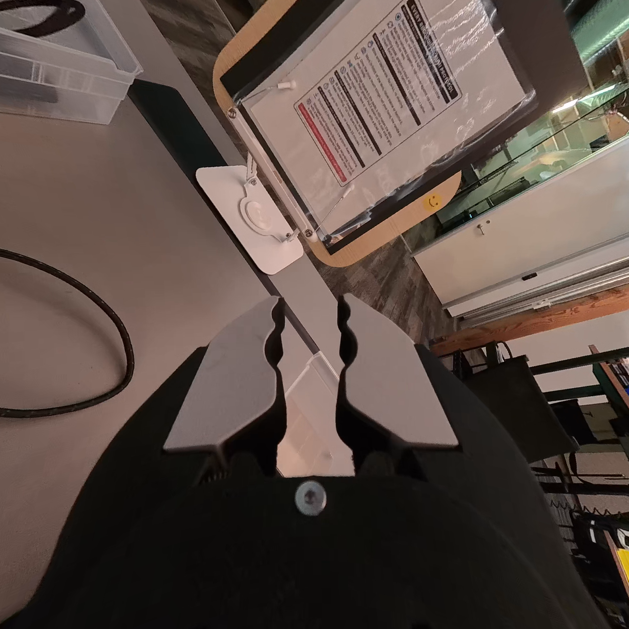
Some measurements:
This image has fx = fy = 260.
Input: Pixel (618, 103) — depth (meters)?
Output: 2.710 meters.
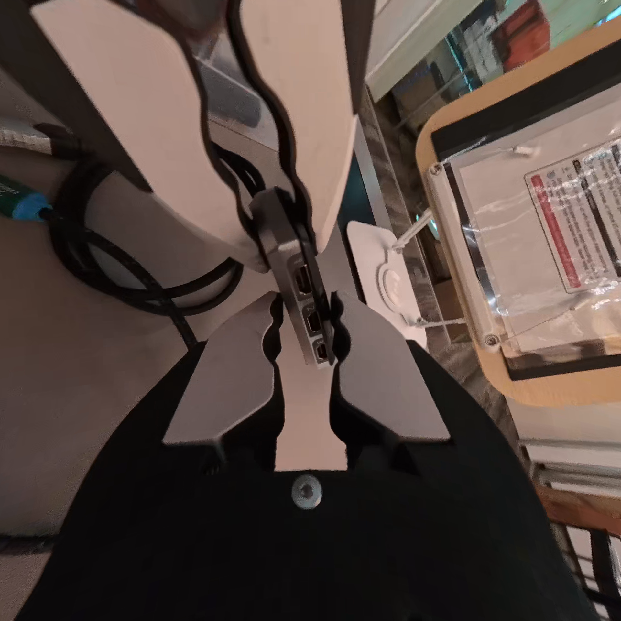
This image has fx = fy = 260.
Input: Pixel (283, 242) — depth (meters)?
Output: 0.091 meters.
